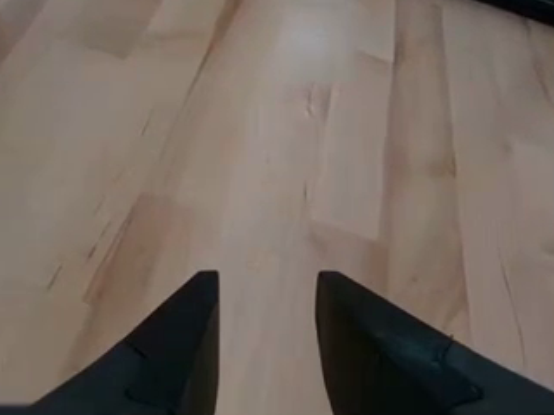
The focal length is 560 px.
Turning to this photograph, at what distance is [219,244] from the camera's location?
0.938 feet

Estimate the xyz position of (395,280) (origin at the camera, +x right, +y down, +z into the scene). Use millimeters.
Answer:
(62, 39, 306)

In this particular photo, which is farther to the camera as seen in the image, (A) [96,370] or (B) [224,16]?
(B) [224,16]

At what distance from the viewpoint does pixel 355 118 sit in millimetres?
389

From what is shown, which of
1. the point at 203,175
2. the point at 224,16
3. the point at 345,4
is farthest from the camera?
the point at 345,4

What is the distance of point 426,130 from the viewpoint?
1.327 ft

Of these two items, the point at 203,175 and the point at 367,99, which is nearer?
the point at 203,175

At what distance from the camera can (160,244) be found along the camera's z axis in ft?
0.902

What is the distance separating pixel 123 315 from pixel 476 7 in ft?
1.569

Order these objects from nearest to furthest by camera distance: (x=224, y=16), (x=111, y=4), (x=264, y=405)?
(x=264, y=405)
(x=111, y=4)
(x=224, y=16)

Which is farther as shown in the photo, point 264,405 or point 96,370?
point 264,405

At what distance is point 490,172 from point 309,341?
20.3cm

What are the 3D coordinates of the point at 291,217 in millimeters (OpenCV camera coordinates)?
(7, 5, 313)

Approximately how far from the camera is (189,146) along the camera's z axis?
32.5cm

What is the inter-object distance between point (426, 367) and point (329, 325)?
0.028 m

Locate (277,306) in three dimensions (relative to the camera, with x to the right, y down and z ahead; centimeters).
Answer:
(0.0, 4.8, 27.3)

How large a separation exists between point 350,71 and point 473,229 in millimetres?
150

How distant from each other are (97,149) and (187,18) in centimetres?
15.6

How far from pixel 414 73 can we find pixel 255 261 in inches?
9.54

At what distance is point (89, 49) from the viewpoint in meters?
0.356

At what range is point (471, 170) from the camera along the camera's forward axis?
0.389 meters

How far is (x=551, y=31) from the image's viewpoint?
22.60 inches

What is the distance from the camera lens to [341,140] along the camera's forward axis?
1.213ft
